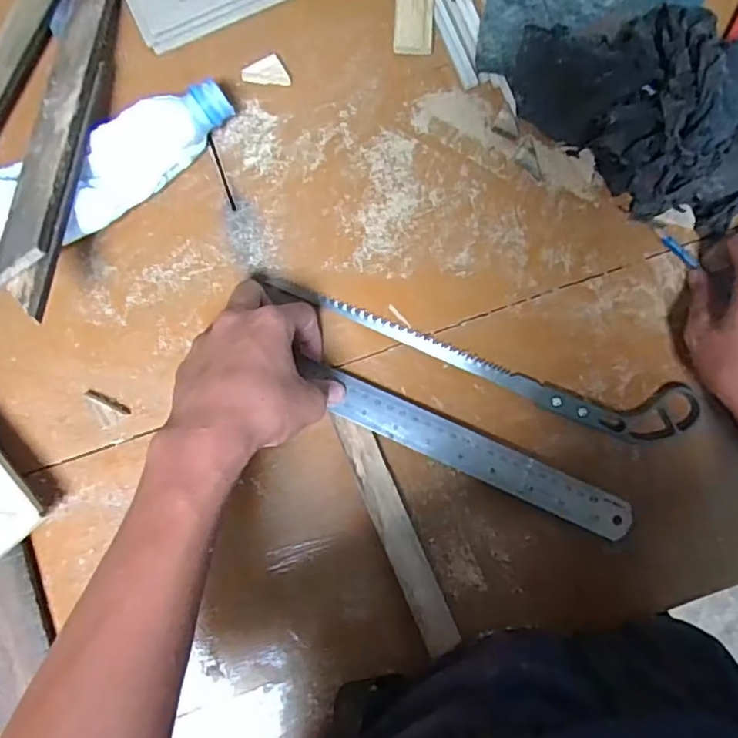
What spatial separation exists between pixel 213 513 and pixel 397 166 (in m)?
0.296

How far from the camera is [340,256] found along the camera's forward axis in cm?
44.7

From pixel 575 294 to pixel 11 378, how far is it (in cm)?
42.6

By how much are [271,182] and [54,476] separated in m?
0.273

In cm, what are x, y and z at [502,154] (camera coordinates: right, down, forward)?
(10.3, -16.5, 45.4)

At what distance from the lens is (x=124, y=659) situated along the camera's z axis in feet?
0.814

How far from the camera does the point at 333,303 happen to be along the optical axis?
44.4cm

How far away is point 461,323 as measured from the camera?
0.446 meters

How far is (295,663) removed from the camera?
421 mm

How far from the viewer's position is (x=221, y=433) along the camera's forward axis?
0.312m

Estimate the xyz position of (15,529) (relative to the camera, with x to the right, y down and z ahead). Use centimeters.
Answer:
(-24.6, 11.2, 40.9)

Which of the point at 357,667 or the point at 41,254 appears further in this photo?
the point at 357,667

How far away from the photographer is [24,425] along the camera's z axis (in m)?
0.432

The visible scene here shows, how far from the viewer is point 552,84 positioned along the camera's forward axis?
0.428 m

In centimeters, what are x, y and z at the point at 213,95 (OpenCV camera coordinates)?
(-11.2, -19.6, 42.2)

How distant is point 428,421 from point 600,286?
16.9 centimetres

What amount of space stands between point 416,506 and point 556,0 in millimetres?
408

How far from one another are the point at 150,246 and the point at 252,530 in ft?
0.741

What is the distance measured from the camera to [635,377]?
17.33 inches
